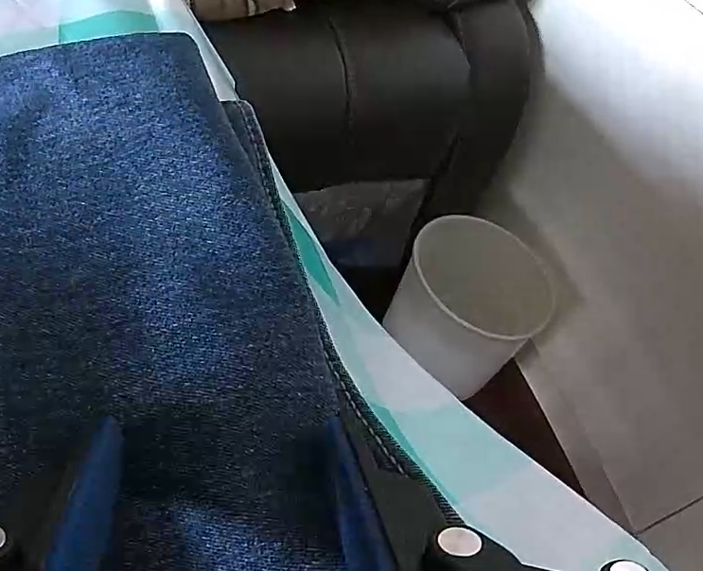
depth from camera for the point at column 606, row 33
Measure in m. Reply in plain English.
It's 0.71 m away.
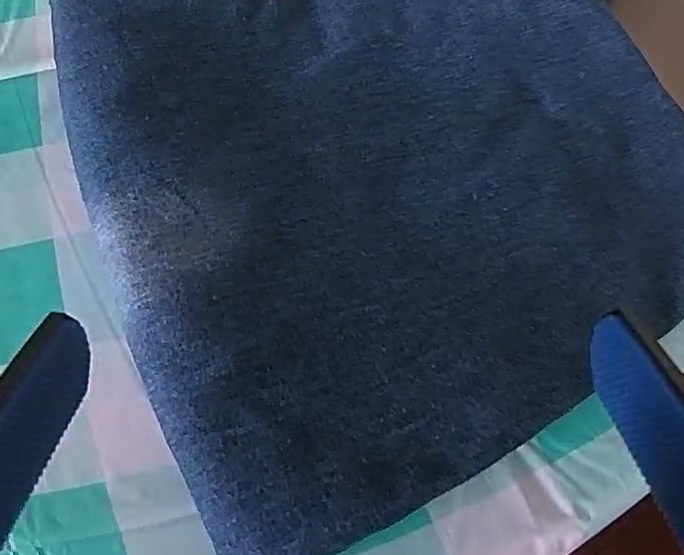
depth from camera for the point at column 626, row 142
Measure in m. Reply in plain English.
It's 0.31 m away.
